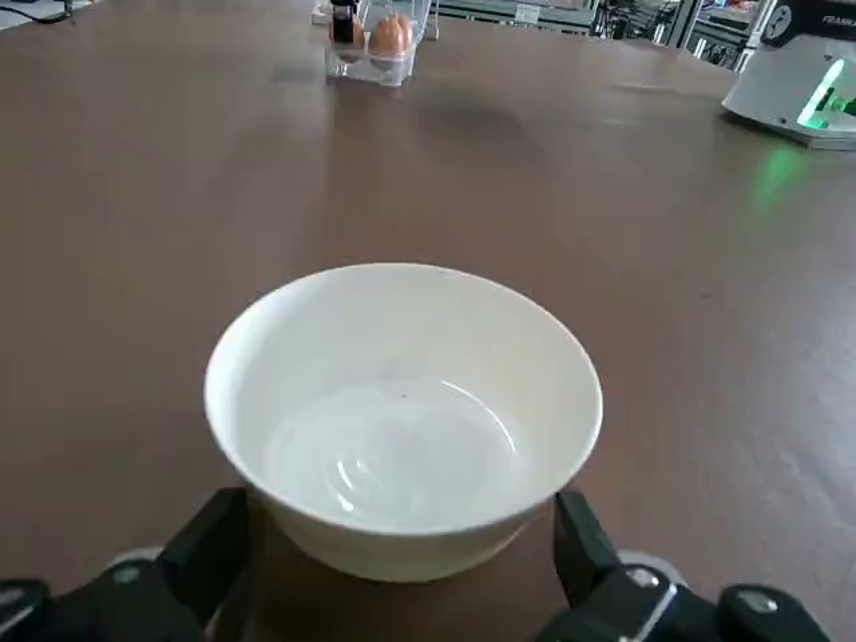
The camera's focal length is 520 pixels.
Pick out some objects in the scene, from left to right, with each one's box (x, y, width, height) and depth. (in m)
1. white bowl: [205, 263, 397, 319]; 0.189 m
2. clear plastic egg carton: [325, 0, 108, 87]; 0.625 m
3. brown egg: [329, 19, 36, 44]; 0.618 m
4. brown egg: [369, 15, 43, 55]; 0.606 m

